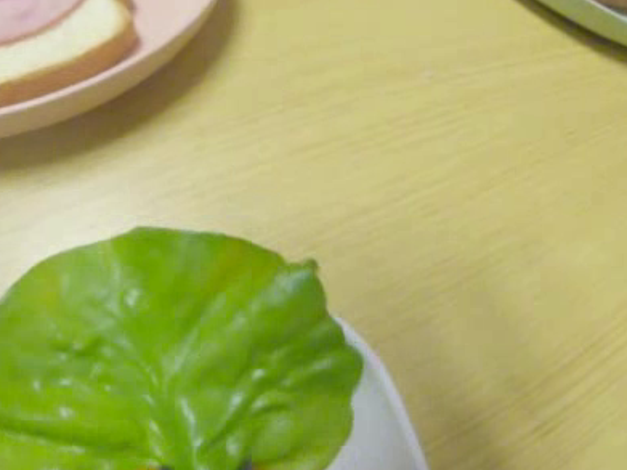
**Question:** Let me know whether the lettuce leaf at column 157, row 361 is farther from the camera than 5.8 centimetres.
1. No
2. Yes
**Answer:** 2

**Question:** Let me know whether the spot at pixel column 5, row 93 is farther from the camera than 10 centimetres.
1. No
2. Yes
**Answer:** 2

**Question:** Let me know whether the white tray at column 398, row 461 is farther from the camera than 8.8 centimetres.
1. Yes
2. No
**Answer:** 1

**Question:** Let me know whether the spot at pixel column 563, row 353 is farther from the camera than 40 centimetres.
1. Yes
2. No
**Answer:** 2

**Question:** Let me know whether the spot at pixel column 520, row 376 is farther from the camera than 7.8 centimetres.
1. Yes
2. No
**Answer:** 1

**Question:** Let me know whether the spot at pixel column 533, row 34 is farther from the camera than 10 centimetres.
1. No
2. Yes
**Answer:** 2

